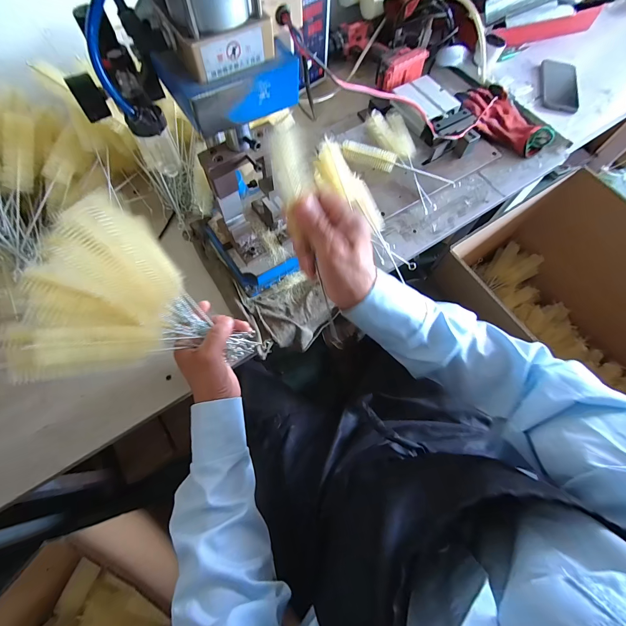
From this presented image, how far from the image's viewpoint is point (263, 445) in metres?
0.550

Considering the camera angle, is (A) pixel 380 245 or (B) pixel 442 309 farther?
(A) pixel 380 245

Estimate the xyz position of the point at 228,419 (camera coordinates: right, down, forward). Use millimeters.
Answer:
(-104, 132, 386)

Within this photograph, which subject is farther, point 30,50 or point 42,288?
point 30,50

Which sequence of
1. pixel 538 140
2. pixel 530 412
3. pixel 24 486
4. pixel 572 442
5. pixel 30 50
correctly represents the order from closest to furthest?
pixel 572 442 < pixel 530 412 < pixel 24 486 < pixel 30 50 < pixel 538 140

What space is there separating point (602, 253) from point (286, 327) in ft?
2.770

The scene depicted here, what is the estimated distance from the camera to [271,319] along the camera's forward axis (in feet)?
1.617

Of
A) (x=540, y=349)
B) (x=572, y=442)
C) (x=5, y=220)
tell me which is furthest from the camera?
(x=5, y=220)

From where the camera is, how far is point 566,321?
86.3cm

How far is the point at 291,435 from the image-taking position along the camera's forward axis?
0.557 m

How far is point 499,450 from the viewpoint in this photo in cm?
34.8

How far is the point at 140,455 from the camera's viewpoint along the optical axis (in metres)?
0.728

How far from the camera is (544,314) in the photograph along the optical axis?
2.909 feet

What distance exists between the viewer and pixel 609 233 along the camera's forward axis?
2.458ft

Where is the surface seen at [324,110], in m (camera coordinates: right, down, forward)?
(0.028, -0.514, 0.795)

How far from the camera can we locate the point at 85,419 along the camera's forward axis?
44.7 cm

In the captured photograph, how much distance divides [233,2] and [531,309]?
3.181 ft

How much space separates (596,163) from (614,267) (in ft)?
3.709

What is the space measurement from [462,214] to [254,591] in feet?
2.138

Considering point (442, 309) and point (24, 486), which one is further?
point (24, 486)

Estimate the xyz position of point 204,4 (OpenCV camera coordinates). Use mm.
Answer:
(-80, -227, 231)

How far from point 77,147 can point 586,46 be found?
1.232m

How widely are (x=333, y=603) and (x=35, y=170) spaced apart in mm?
703
